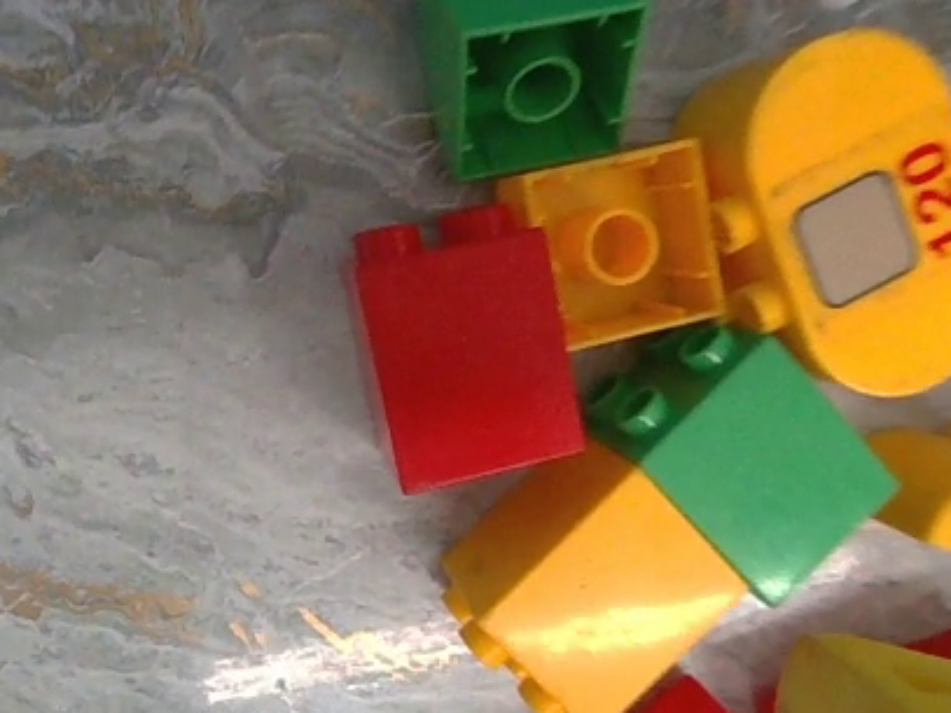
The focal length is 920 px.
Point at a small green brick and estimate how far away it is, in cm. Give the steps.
Location: (716, 414)
Edges: (648, 348), (836, 546)
Apparent size = sqrt((836 - 648)^2 + (546 - 348)^2) = 273 px
Actual size: about 4.8 cm
Depth = focal length * actual size / apparent size = 920 * 4.8 / 273 = 16.2 cm
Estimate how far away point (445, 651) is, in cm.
18.8
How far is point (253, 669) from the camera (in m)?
0.184
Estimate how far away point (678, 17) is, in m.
0.177
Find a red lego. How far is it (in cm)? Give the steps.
Location: (463, 328)
Edges: (440, 221), (489, 474)
Apparent size = sqrt((489 - 440)^2 + (474 - 221)^2) = 258 px
Actual size: about 4.4 cm
Depth = focal length * actual size / apparent size = 920 * 4.4 / 258 = 15.7 cm
